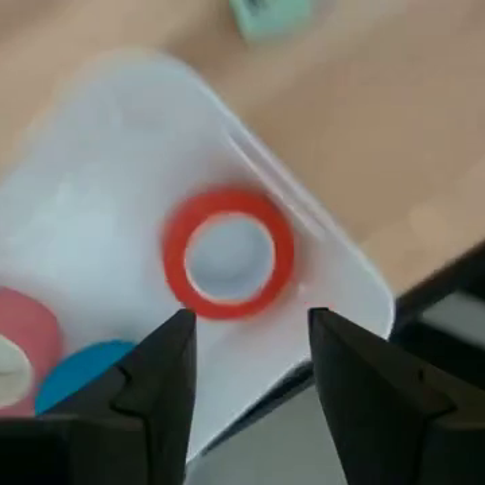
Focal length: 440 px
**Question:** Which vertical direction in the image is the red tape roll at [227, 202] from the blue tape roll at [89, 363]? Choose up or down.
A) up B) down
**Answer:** A

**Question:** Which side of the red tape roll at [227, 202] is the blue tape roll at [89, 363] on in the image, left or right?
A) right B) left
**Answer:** B

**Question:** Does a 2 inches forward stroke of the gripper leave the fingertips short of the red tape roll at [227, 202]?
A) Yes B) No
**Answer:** A

